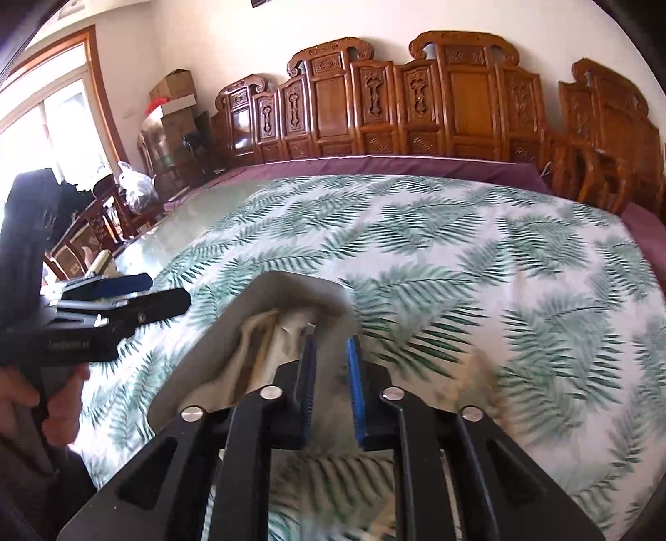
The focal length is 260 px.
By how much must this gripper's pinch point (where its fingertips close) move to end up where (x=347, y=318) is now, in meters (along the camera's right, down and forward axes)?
(0.014, -0.001, 0.106)

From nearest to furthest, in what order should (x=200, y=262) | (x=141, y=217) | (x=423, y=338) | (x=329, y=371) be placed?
1. (x=329, y=371)
2. (x=423, y=338)
3. (x=200, y=262)
4. (x=141, y=217)

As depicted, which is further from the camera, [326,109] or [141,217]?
[141,217]

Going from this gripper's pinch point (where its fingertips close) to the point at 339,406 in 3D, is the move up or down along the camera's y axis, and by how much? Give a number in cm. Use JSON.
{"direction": "down", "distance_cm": 7.2}

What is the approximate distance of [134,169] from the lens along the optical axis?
1.47 m

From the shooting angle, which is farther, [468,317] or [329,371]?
[468,317]

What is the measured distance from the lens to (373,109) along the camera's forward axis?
3.408 feet

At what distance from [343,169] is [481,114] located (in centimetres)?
69.0

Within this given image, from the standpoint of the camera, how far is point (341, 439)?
18.0cm

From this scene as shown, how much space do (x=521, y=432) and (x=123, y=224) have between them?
1.79 metres

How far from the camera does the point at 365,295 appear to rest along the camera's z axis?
0.30 metres

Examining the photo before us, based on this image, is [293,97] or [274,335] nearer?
[274,335]

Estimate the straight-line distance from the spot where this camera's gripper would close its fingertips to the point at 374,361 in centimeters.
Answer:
11.5

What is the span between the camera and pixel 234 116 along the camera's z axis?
4.718ft

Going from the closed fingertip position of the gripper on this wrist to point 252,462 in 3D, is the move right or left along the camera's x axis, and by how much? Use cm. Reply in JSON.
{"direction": "left", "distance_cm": 2.1}

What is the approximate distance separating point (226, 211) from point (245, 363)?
1.666ft

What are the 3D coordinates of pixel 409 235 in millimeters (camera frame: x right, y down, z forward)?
(117, -68, 370)

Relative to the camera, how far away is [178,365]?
0.653ft

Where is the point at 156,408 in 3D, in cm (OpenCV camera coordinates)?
(-15.9, 11.6, 17.2)

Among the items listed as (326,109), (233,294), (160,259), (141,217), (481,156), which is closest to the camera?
(233,294)

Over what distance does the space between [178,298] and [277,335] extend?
12.1 cm

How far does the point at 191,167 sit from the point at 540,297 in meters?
2.01

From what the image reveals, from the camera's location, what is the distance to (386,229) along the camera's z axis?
1.293 feet

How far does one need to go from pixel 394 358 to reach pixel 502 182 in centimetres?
83.5

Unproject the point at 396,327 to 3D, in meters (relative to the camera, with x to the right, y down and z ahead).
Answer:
(0.066, 0.048, 0.253)

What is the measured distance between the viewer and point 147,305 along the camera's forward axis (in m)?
0.12

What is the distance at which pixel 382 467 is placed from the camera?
155 mm
